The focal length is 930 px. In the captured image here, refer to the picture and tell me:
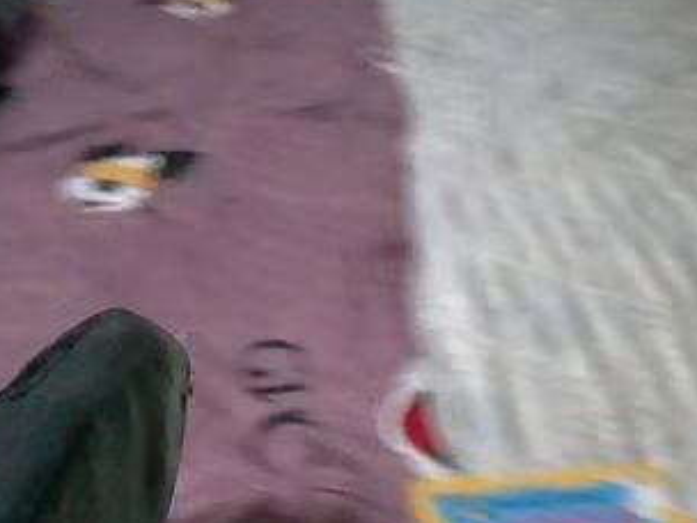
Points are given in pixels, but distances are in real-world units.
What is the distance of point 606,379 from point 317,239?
0.259 metres

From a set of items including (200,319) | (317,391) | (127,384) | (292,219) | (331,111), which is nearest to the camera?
(127,384)

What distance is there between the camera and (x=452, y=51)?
115.8 cm

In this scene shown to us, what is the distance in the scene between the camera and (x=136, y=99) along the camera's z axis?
40.93 inches

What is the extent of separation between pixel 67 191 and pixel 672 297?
1.813 ft

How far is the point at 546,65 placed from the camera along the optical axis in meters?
1.096

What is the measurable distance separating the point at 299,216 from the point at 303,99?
23.8 cm

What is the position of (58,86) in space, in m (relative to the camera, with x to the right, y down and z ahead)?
(-0.323, -0.195, 1.086)

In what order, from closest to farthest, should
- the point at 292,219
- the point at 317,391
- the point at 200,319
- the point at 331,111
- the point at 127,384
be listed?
1. the point at 127,384
2. the point at 317,391
3. the point at 200,319
4. the point at 292,219
5. the point at 331,111

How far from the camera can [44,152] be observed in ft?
3.155

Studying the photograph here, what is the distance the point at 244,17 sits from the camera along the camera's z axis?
4.025ft

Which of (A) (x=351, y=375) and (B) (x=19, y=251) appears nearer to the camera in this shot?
(A) (x=351, y=375)

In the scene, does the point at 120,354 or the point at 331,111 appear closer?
the point at 120,354

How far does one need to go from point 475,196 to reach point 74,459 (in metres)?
0.802

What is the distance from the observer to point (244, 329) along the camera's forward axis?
676mm

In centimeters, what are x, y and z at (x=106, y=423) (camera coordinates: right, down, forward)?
(-2.0, 1.3, 7.8)

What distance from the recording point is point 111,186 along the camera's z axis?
89.2 cm

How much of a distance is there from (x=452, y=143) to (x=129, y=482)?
2.904ft

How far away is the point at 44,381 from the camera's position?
79 mm

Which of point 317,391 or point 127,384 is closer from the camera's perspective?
point 127,384

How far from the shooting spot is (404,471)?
54.6 centimetres

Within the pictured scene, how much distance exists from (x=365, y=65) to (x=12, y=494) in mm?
1032

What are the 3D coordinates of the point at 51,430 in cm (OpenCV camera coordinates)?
(-2.2, 1.3, 7.2)
